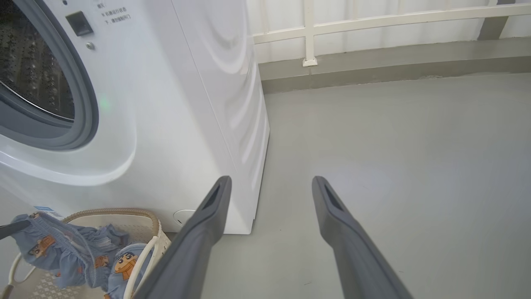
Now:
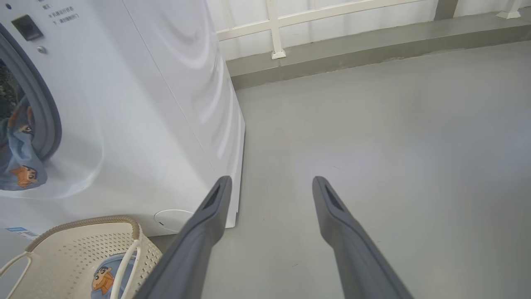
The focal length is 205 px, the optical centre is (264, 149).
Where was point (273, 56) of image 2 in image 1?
[304, 63]
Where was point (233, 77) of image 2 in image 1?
[263, 81]
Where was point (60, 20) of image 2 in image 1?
[112, 20]
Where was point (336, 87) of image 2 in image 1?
[366, 100]
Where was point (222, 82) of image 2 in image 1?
[254, 87]
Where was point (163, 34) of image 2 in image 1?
[205, 38]
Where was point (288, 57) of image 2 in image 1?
[319, 65]
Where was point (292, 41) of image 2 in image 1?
[325, 50]
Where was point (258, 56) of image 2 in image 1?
[288, 61]
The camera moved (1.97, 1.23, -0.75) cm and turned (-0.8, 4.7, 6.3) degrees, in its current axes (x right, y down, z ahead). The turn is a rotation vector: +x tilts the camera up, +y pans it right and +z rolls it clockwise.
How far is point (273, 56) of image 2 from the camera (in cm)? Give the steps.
In image 1: (304, 63)
Lens distortion: small
Without the rotation = (304, 63) rotated by (0.8, -4.7, -6.3) degrees = (277, 58)
Disparity in x = 277 - 273 = 4 px, too small to triangulate
Depth ~ 97.2 cm
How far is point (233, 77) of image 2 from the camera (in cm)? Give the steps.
In image 1: (263, 81)
Lens distortion: small
Without the rotation = (263, 81) rotated by (0.8, -4.7, -6.3) degrees = (238, 79)
Disparity in x = 238 - 233 = 5 px, too small to triangulate
Depth ~ 95.0 cm
